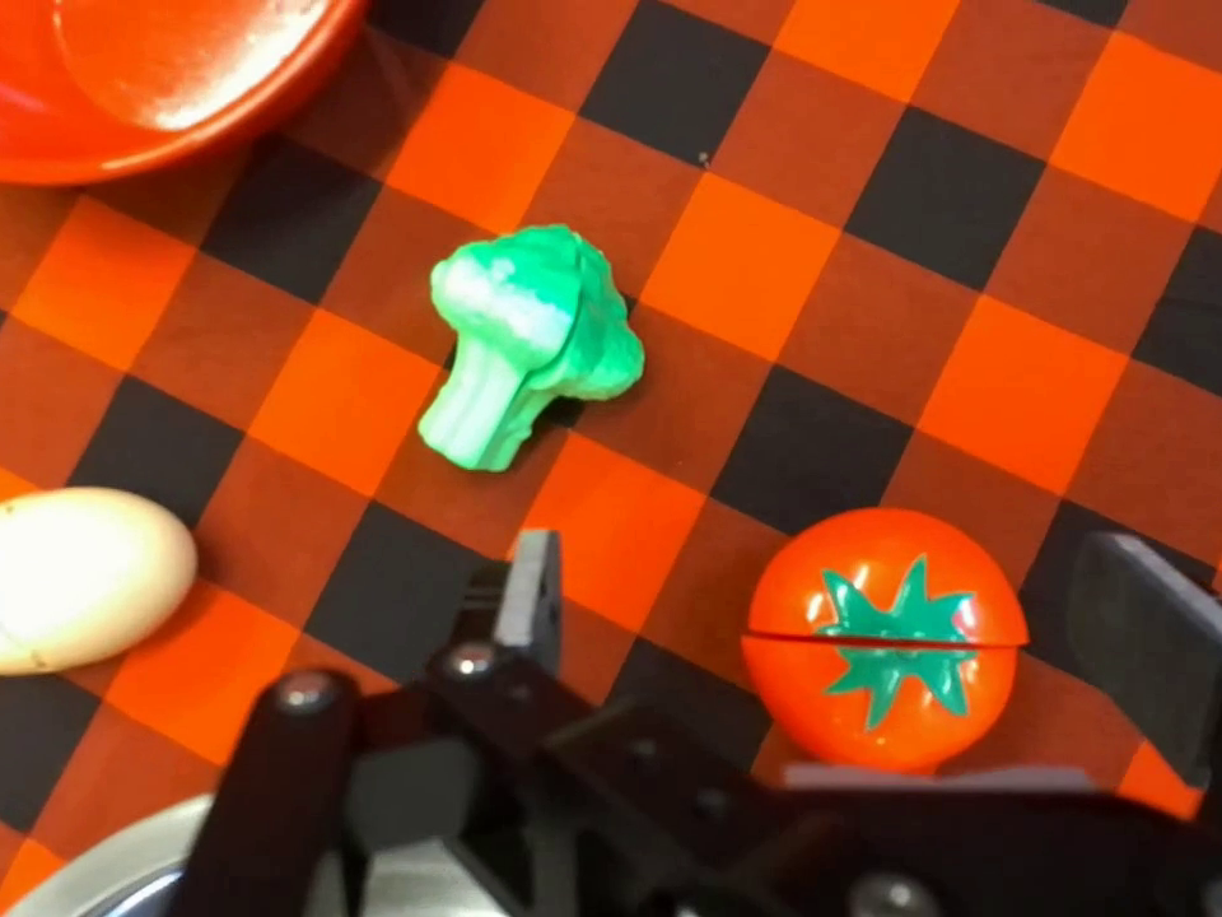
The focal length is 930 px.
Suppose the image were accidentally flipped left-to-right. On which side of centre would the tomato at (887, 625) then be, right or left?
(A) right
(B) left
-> (B) left
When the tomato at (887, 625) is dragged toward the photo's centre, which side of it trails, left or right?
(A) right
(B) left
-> (A) right
